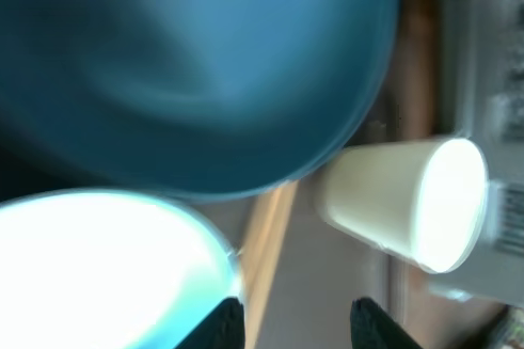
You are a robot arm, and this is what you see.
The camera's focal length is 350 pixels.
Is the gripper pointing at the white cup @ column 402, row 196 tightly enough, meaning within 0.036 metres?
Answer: no
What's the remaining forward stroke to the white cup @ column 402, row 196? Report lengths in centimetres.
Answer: 9.4 centimetres
